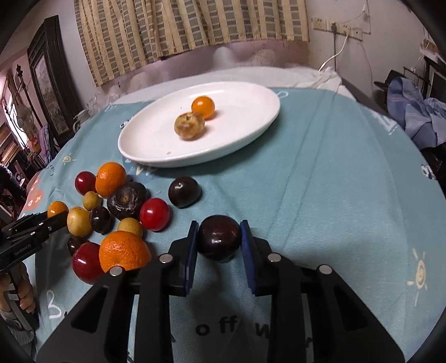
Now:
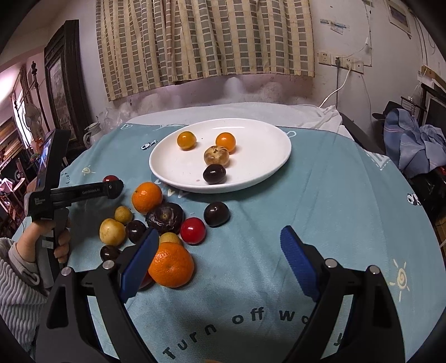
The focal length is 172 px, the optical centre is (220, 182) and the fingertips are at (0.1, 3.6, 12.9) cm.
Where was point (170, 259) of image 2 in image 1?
[117, 253]
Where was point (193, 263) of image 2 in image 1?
[149, 255]
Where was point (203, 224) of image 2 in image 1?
[167, 205]
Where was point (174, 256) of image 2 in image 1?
[122, 249]
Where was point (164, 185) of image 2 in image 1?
[134, 163]
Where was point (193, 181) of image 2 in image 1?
[163, 155]
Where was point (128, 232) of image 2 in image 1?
[91, 220]
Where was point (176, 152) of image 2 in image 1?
[150, 126]
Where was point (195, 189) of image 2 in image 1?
[162, 163]
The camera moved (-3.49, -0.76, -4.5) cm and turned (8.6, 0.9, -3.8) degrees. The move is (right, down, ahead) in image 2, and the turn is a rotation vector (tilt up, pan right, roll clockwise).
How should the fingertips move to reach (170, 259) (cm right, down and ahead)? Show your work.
In image 1: (117, 253)
Lens distortion: too large to triangulate
Estimated depth ≈ 13.6 cm
Right of the camera ≈ -4.4 cm
Down from the camera ≈ 6.8 cm
From the fingertips = (right, down, depth) - fingertips = (-4.4, 6.8, 13.6) - (0.1, 3.6, 12.9) = (-4.5, 3.2, 0.7) cm
If I closed now, would that point be between the fingertips? no
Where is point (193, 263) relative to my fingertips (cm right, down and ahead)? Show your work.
In image 1: (149, 255)
Lens distortion: too large to triangulate
Estimated depth ≈ 15.0 cm
Right of the camera ≈ -2.7 cm
Down from the camera ≈ 7.7 cm
From the fingertips = (right, down, depth) - fingertips = (-2.7, 7.7, 15.0) - (0.1, 3.6, 12.9) = (-2.8, 4.1, 2.1) cm
If I closed now, would that point be between the fingertips? no
